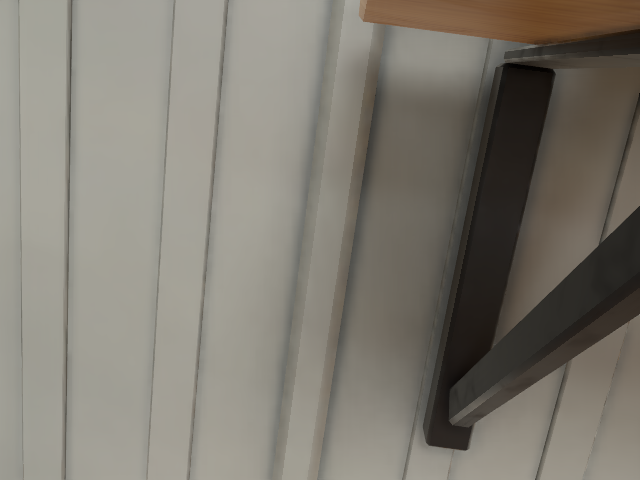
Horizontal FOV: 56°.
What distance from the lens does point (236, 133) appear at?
0.30 m

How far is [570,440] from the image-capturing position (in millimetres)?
336

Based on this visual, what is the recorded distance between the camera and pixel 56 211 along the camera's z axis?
1.036 ft

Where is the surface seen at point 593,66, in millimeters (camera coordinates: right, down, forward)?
(99, -63, 215)

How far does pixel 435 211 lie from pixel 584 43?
0.14 metres

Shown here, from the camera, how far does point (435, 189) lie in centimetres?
30.5

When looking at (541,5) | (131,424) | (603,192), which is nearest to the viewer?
(541,5)

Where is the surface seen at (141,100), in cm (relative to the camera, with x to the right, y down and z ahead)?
(-9.0, -7.0, 30.1)

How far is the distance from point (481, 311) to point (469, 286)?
15mm

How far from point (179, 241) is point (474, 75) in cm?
17.2

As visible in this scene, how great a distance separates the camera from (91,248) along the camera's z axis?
32.4 cm

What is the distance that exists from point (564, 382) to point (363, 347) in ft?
0.37

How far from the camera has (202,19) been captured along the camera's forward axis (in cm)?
28.6

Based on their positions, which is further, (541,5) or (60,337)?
(60,337)

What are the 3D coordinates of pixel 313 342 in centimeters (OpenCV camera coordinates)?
(-0.3, 5.5, 31.7)

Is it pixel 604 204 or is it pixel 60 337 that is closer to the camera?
pixel 604 204

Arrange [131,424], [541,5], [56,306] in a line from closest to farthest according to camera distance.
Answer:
[541,5]
[56,306]
[131,424]

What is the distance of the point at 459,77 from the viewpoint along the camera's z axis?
0.950ft

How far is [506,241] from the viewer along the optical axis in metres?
0.29

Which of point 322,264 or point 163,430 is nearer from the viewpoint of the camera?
point 322,264

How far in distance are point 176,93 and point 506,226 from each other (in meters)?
0.17

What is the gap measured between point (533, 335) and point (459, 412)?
9.8 centimetres

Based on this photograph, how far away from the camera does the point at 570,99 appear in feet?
0.95
